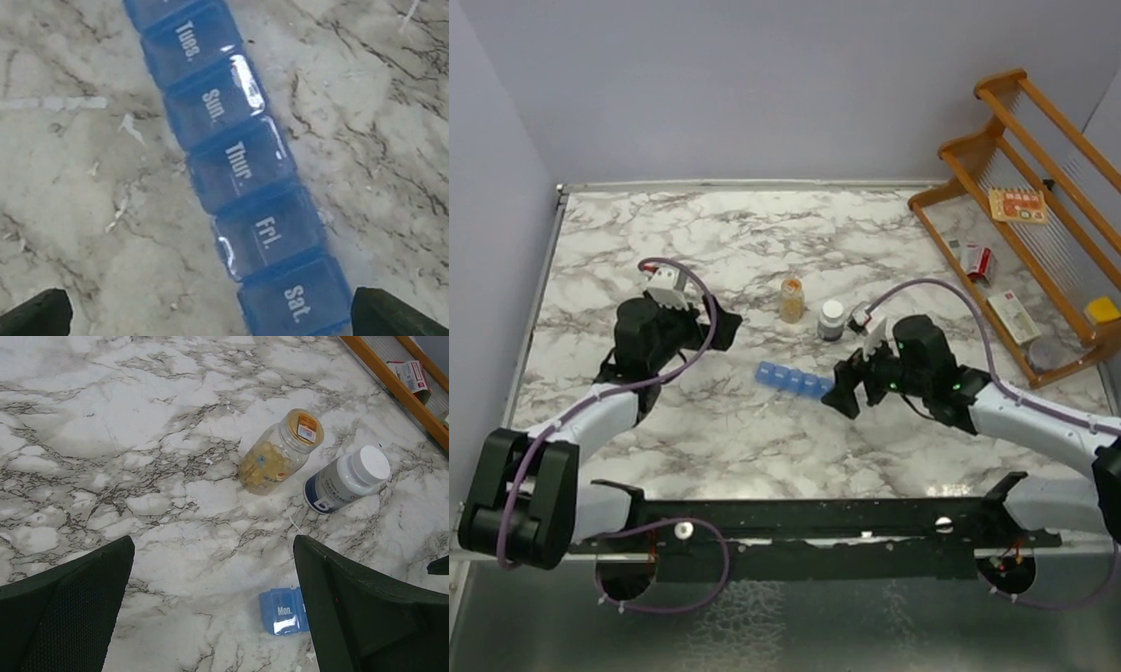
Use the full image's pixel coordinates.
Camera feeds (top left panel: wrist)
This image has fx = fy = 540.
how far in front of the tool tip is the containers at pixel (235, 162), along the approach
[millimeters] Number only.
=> 73
